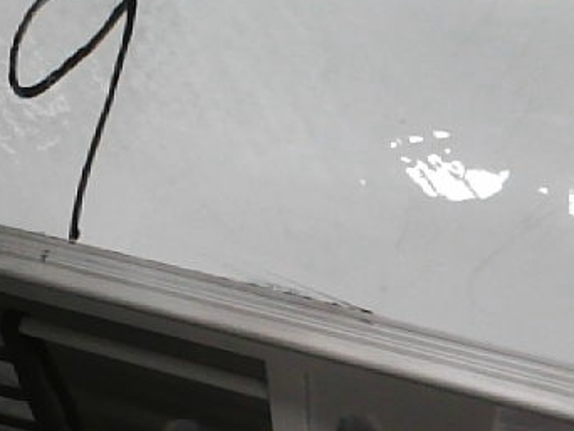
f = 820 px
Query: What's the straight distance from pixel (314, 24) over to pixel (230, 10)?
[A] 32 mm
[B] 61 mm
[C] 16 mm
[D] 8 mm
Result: [A]
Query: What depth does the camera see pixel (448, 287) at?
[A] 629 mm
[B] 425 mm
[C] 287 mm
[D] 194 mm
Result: [C]
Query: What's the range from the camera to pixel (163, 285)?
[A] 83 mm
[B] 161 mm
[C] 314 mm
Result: [C]
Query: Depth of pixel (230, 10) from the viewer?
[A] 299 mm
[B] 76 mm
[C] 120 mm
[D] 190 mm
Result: [A]
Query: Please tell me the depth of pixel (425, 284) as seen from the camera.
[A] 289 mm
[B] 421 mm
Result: [A]
